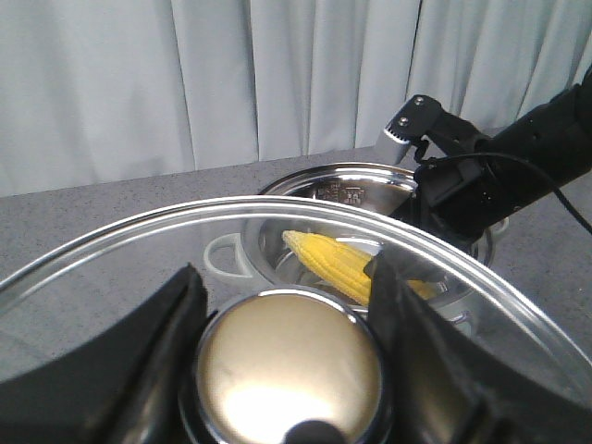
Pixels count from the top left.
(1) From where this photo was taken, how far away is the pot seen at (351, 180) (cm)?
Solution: 53.6
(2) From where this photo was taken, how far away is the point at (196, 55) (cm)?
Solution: 68.8
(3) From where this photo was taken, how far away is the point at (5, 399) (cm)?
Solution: 6.2
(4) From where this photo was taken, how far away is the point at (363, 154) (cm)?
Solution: 85.1
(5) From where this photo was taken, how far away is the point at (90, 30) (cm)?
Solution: 64.1
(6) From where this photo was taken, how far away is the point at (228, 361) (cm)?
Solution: 9.1
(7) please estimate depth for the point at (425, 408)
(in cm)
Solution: 8.0
